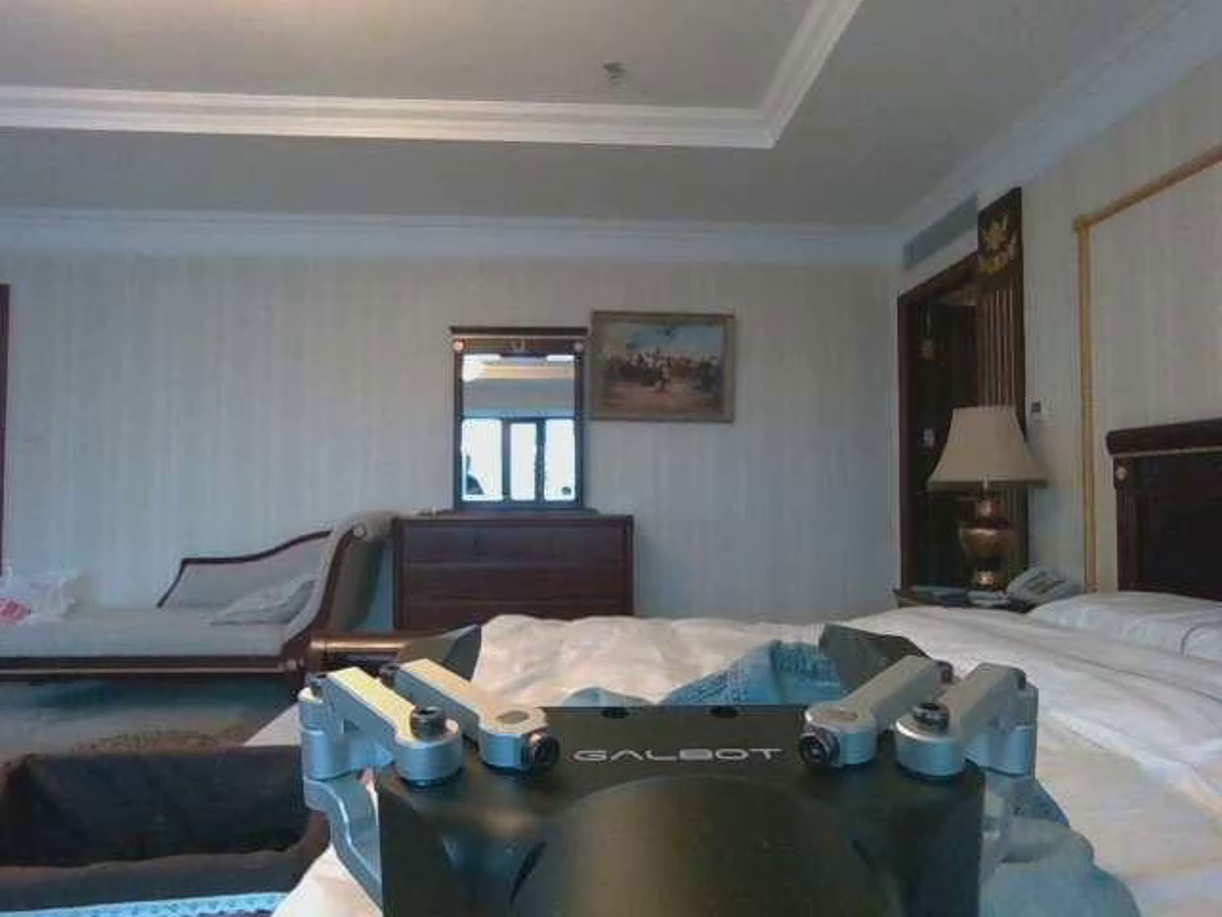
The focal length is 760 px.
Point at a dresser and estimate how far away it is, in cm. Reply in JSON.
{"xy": [468, 568], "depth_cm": 363.2}
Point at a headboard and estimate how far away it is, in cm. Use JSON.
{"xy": [1165, 467], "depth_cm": 231.6}
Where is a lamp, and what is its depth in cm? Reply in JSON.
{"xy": [986, 457], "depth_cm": 286.0}
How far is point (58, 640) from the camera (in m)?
3.271
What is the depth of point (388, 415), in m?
4.107
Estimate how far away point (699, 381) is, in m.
4.235
